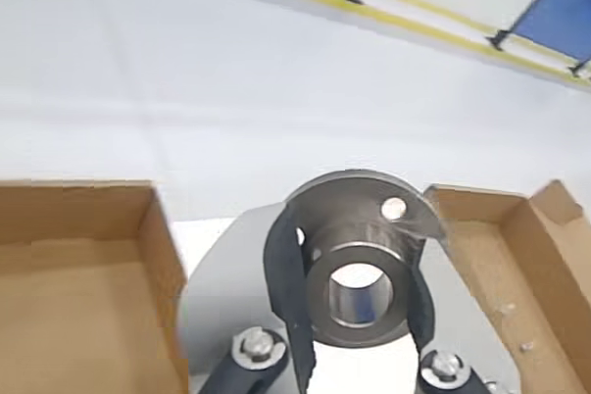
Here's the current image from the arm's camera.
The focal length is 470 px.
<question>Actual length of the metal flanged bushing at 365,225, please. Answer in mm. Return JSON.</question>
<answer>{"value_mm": 51}</answer>
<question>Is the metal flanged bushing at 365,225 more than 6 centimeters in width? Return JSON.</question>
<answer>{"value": false}</answer>
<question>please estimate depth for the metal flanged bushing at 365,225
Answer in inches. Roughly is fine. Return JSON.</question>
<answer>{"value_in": 5}</answer>
